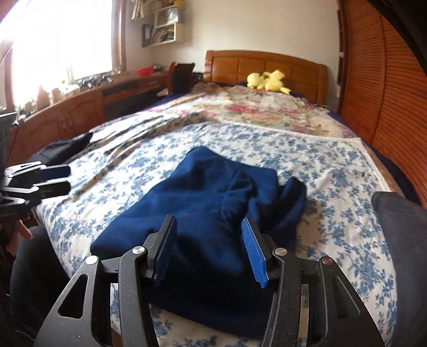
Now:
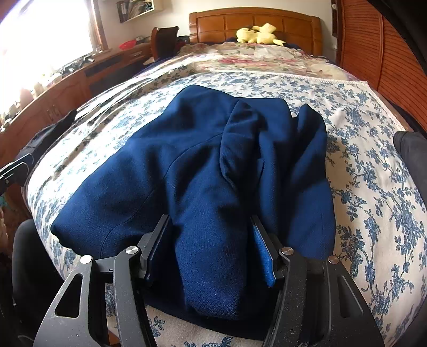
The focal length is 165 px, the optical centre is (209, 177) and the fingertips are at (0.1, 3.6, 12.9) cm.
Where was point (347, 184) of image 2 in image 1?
[315, 241]
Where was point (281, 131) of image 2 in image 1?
[268, 198]
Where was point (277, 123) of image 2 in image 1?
[266, 191]
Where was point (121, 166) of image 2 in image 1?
[145, 211]
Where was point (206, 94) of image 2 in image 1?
[214, 159]
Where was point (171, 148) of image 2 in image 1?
[185, 205]
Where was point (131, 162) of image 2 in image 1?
[153, 210]
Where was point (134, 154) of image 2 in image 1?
[156, 205]
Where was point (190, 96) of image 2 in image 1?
[201, 159]
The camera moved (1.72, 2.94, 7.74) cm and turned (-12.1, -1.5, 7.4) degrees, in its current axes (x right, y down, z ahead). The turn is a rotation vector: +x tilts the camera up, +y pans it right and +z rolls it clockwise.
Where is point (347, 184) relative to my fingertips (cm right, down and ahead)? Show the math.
Same point in image 1: (315, 241)
Lens distortion: too large to triangulate
Depth by eye ≈ 16.6 cm
Right of the camera ≈ 19.0 cm
Down from the camera ≈ 1.0 cm
From the fingertips = (right, down, depth) − fingertips = (19.0, 1.0, 16.6) − (0.1, 3.6, 12.9) = (18.9, -2.6, 3.7) cm
Is that point where the fingertips would close? no
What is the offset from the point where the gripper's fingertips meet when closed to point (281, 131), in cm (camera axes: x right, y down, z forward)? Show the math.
Same point in image 1: (268, 198)
Lens distortion: too large to triangulate
Depth by eye ≈ 17.7 cm
Right of the camera ≈ 8.7 cm
Down from the camera ≈ -5.4 cm
From the fingertips = (right, down, depth) − fingertips = (8.7, -5.4, 17.7) − (0.1, 3.6, 12.9) = (8.6, -9.0, 4.8) cm
Is that point where the fingertips would close? no
